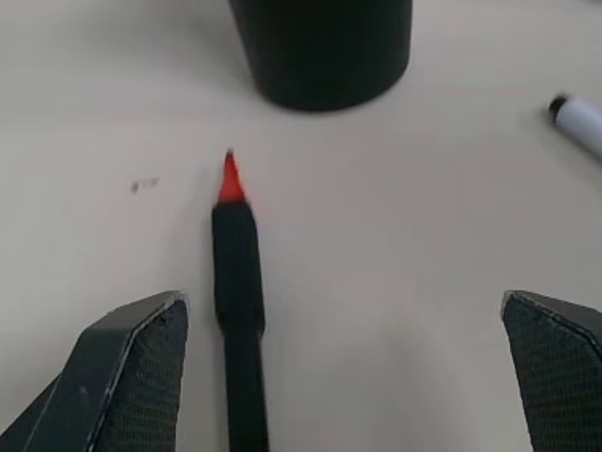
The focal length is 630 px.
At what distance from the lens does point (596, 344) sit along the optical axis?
76mm

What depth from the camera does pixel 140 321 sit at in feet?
0.27

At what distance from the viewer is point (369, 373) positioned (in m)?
0.15

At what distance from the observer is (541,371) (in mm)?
91

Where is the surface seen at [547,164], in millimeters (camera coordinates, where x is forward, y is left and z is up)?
(187, -73, 18)

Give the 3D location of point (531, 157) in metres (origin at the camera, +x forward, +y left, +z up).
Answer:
(0.190, -0.069, 0.020)

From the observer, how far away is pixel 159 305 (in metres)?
0.09

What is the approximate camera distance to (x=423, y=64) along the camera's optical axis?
0.23 m

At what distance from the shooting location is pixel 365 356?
15.0cm

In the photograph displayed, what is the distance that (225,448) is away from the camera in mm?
142

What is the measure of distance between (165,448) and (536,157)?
146 mm

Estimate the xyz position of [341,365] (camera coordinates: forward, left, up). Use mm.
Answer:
(149, -10, -33)

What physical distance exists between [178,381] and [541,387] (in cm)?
5.5

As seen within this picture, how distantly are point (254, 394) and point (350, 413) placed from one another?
23mm

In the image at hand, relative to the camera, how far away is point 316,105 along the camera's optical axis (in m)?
0.22

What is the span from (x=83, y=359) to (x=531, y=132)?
0.538 feet

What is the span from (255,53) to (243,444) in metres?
0.14
